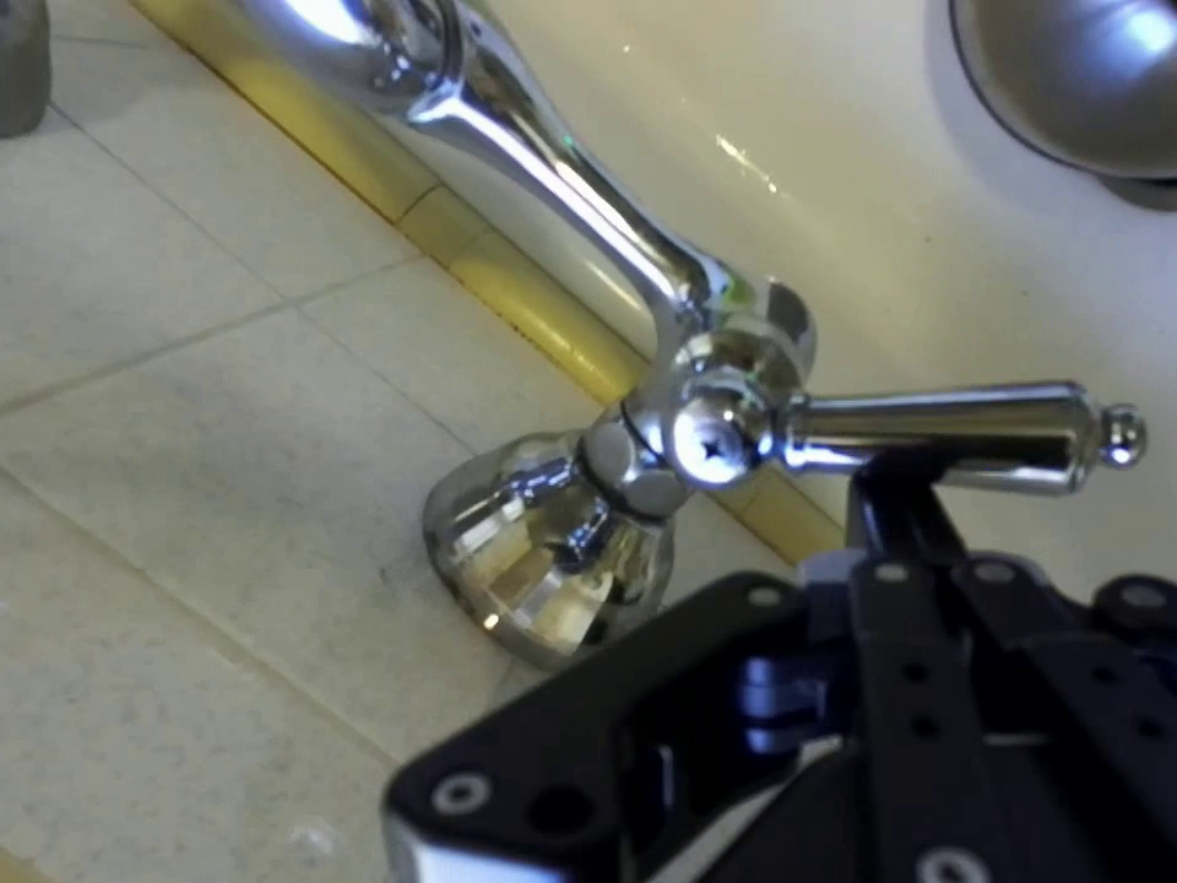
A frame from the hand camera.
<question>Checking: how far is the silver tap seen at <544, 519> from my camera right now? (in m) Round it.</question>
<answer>0.23 metres from the camera.</answer>
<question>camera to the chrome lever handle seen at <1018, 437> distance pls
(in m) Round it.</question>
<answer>That's 0.15 metres.</answer>
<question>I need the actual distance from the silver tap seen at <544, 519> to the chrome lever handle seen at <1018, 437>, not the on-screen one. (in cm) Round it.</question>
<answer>13 centimetres</answer>
